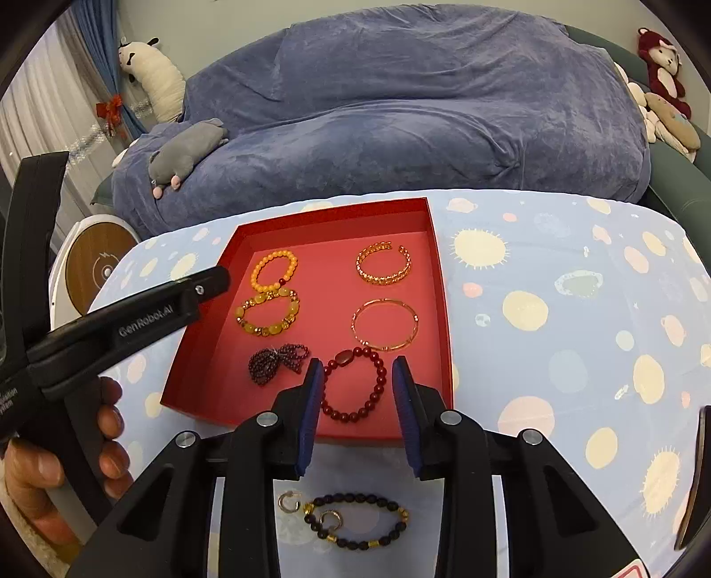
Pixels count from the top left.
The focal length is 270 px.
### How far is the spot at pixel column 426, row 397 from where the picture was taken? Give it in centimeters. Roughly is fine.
9 centimeters

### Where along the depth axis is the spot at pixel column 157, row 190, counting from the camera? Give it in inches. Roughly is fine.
35 inches

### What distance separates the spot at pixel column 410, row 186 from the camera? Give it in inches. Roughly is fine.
29 inches

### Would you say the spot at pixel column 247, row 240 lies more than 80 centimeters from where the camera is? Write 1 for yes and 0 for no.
0

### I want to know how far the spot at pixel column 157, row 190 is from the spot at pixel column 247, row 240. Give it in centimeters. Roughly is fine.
97 centimeters

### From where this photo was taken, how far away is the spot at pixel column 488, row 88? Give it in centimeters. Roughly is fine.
73 centimeters

